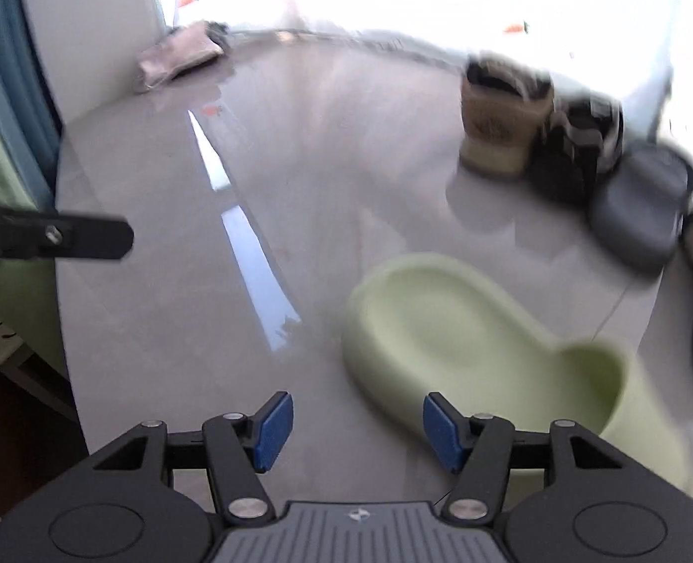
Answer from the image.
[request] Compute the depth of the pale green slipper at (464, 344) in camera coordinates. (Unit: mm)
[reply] 212 millimetres
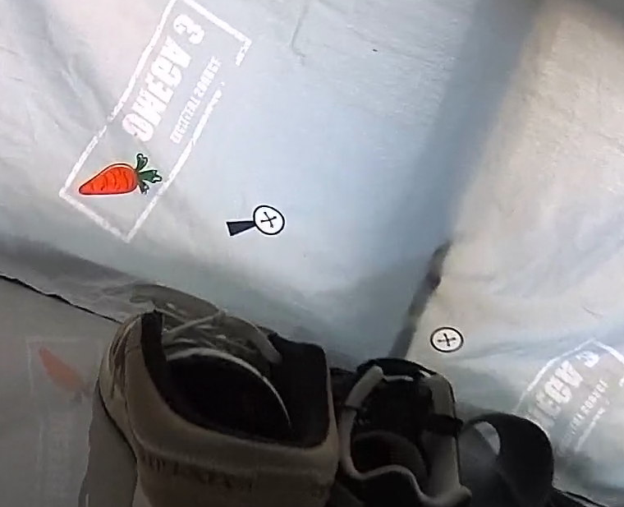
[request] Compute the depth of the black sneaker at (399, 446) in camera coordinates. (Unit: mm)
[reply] 279 millimetres
